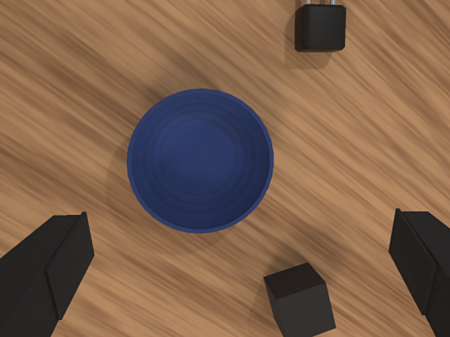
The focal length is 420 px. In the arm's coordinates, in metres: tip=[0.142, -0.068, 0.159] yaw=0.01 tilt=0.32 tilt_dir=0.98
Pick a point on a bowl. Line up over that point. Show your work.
Bowl: pixel (200, 161)
Spot straight below the gripper: (188, 141)
Error right in the image ≈ 0.009 m
Error up in the image ≈ -0.015 m
Image right, in the arm's axes = (cos(yaw), sin(yaw)) = (cos(0.01), sin(0.01)) = (1.000, 0.010)
Image up, in the arm's axes = (-sin(yaw), cos(yaw)) = (-0.010, 1.000)
Move = error right × image right + error up × image up = 0.009 × (1.000, 0.010) + (-0.015) × (-0.010, 1.000) = (0.009, -0.015) m
New position = tip + move = (0.142, -0.068) + (0.009, -0.015) = (0.151, -0.083) m
Length of the move = √(0.009² + (-0.015)²) = 0.017 m
Lined up already (within 0.02 m)? 0.017 < 0.02, so yes
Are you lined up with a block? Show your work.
Block: pixel (299, 302)
Spot straight below the gripper: (188, 141)
Error right in the image ≈ 0.077 m
Error up in the image ≈ -0.120 m
Image right, in the arm's axes = (cos(yaw), sin(yaw)) = (cos(0.01), sin(0.01)) = (1.000, 0.010)
Image up, in the arm's axes = (-sin(yaw), cos(yaw)) = (-0.010, 1.000)
Move = error right × image right + error up × image up = 0.077 × (1.000, 0.010) + (-0.120) × (-0.010, 1.000) = (0.078, -0.119) m
New position = tip + move = (0.142, -0.068) + (0.078, -0.119) = (0.220, -0.187) m
Length of the move = √(0.078² + (-0.119)²) = 0.142 m
Lined up (within 0.02 m)? 0.142 ≥ 0.02, so no
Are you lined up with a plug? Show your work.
Plug: pixel (320, 27)
Spot straight below the gripper: (188, 141)
Error right in the image ≈ 0.095 m
Error up in the image ≈ 0.081 m
Image right, in the arm's axes = (cos(yaw), sin(yaw)) = (cos(0.01), sin(0.01)) = (1.000, 0.010)
Image up, in the arm's axes = (-sin(yaw), cos(yaw)) = (-0.010, 1.000)
Move = error right × image right + error up × image up = 0.095 × (1.000, 0.010) + 0.081 × (-0.010, 1.000) = (0.094, 0.082) m
New position = tip + move = (0.142, -0.068) + (0.094, 0.082) = (0.236, 0.014) m
Length of the move = √(0.094² + 0.082²) = 0.125 m
Lined up (within 0.02 m)? 0.125 ≥ 0.02, so no
